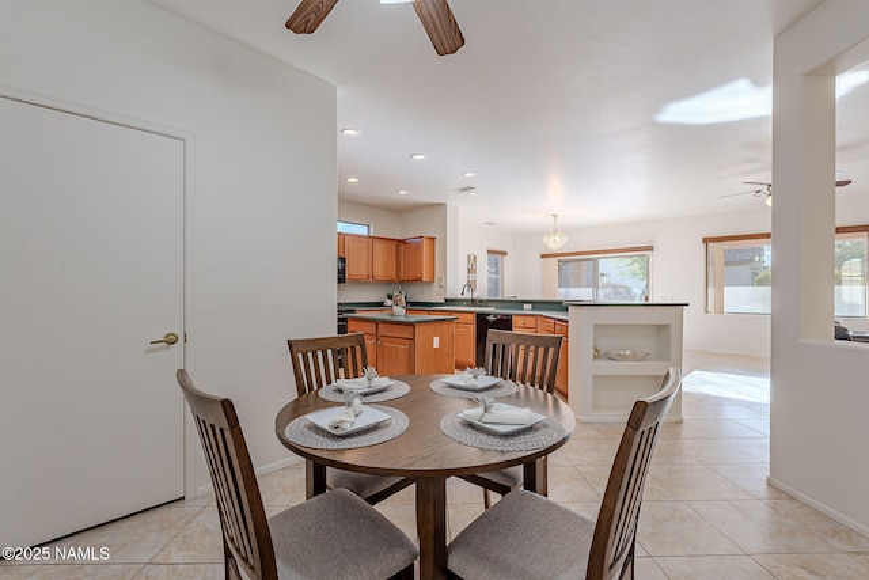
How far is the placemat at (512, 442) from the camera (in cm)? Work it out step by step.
Opposite edges: (439, 428), (568, 434)
True size ≈ 40.1 cm
Apparent size = √((568 - 439)² + (434 - 428)²) = 129 px
Focal length ≈ 390 px
Distance from the camera = focal length × true size / apparent size = 390 × 40.1 / 129 = 121.2 cm
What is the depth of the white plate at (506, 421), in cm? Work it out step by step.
Opposite edges: (457, 415), (542, 421)
True size ≈ 27.4 cm
Apparent size = √((542 - 457)² + (421 - 415)²) = 85 px
Distance from the camera = focal length × true size / apparent size = 390 × 27.4 / 85 = 125.7 cm
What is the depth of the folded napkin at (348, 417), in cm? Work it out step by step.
Opposite edges: (358, 394), (335, 433)
True size ≈ 15.1 cm
Apparent size = √((358 - 335)² + (433 - 394)²) = 45 px
Distance from the camera = focal length × true size / apparent size = 390 × 15.1 / 45 = 130.9 cm
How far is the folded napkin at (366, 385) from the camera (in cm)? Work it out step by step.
Opposite edges: (333, 385), (393, 383)
True size ≈ 27.2 cm
Apparent size = √((393 - 333)² + (385 - 383)²) = 60 px
Distance from the camera = focal length × true size / apparent size = 390 × 27.2 / 60 = 176.8 cm
